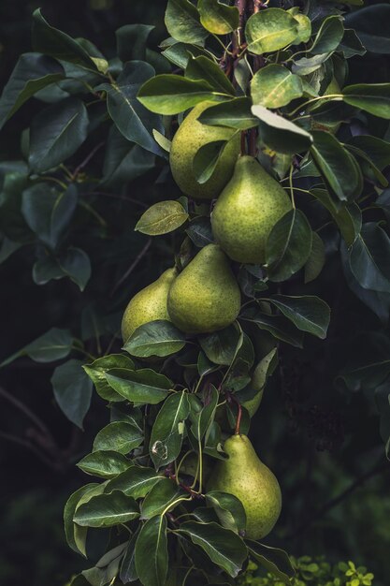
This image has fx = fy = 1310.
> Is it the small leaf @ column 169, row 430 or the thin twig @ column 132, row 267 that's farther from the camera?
thin twig
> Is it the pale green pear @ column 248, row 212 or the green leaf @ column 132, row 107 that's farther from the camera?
green leaf
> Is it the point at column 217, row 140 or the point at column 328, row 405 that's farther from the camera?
point at column 328, row 405
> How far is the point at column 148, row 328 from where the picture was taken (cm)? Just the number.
111.7
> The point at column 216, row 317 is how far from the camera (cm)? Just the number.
108.6
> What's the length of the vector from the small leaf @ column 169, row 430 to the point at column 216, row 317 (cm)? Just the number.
10.1
